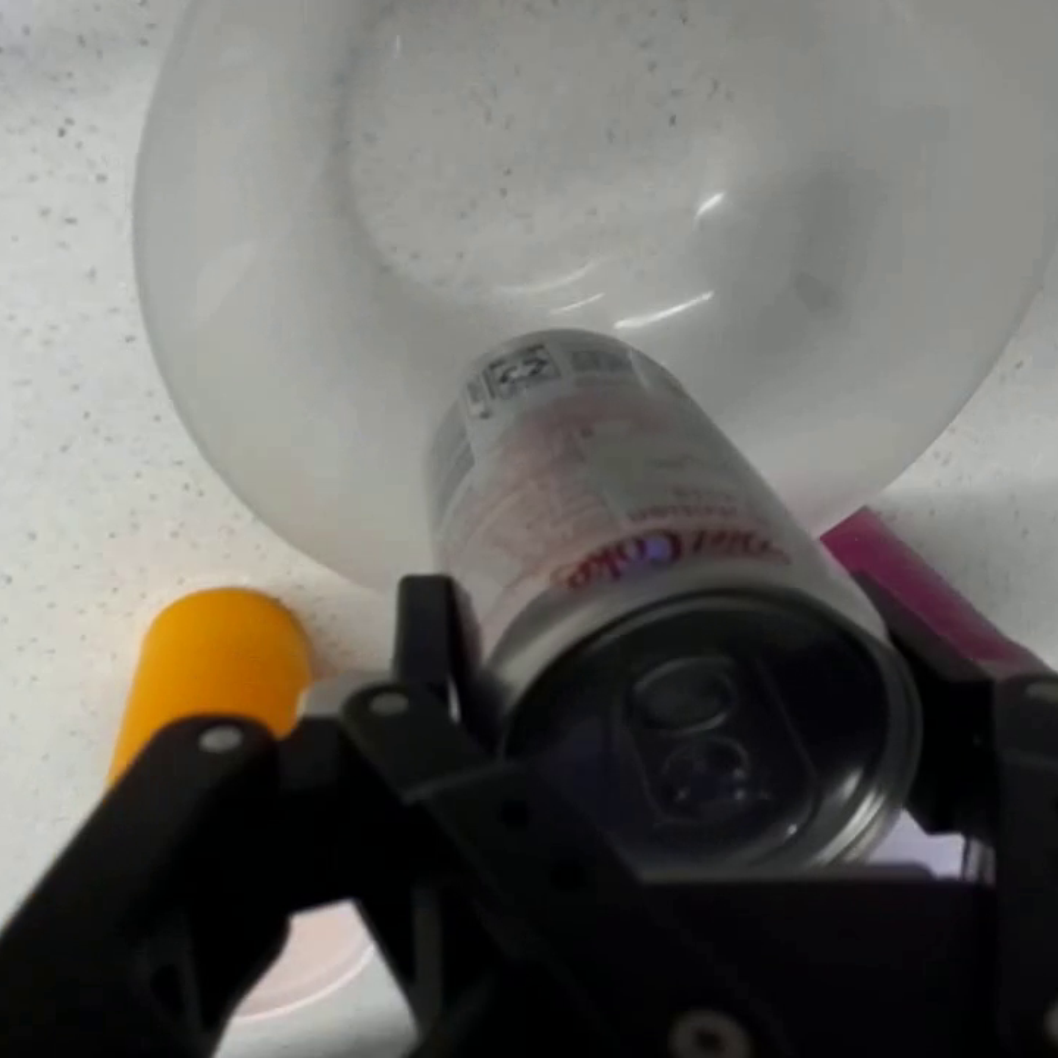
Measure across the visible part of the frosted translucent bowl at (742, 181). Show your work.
Actual size ~ 20.4 cm
Edges: (140, 293), (1032, 293)
Apparent size = 1032 - 140 = 892 px
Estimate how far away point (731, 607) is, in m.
0.131
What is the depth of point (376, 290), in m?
0.308
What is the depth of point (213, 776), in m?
0.109
